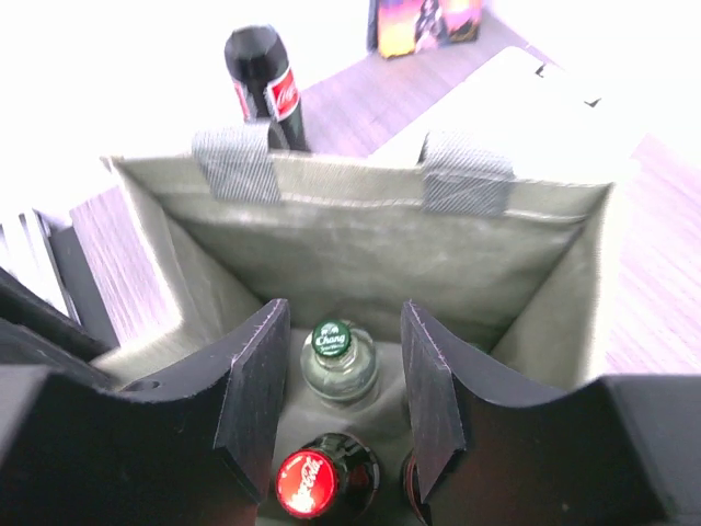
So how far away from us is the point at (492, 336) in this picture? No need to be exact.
36 centimetres.
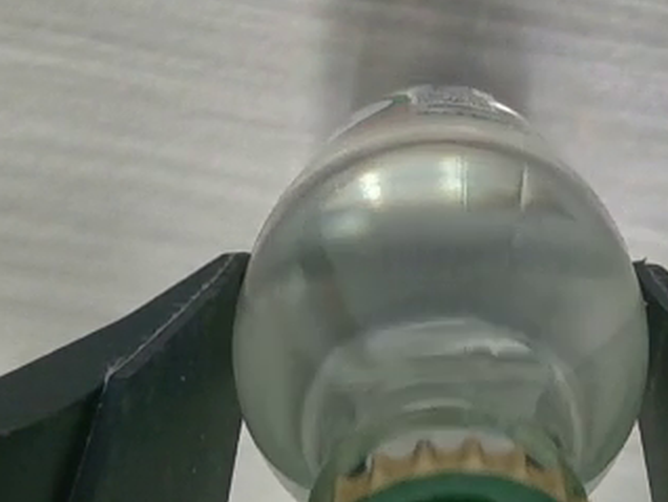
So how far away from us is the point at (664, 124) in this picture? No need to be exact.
23 centimetres.
